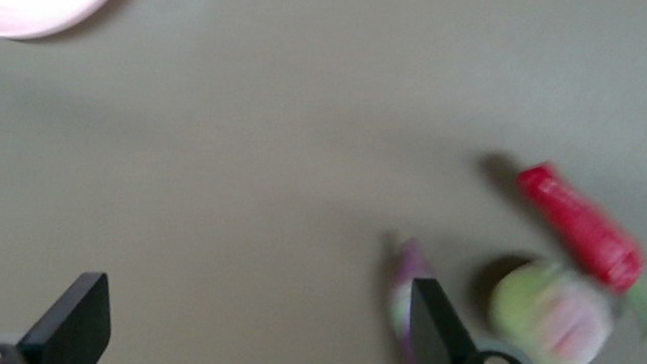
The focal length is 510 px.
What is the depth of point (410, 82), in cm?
40.5
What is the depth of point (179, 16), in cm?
39.9
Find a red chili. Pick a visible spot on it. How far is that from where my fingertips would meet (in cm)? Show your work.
Where the fingertips would meet: pixel (260, 306), depth ≈ 16.4 cm
Red chili: pixel (610, 253), depth ≈ 37.5 cm
Forward = object depth - fingertip depth = 37.5 - 16.4 = 21.1 cm
Right of the fingertips ≈ 24.5 cm
Down from the fingertips ≈ 4.1 cm
Total distance = sqrt(forward^2 + right^2 + down^2) = sqrt(21.1^2 + 24.5^2 + 4.1^2) = 32.6 cm
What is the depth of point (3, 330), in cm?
42.6
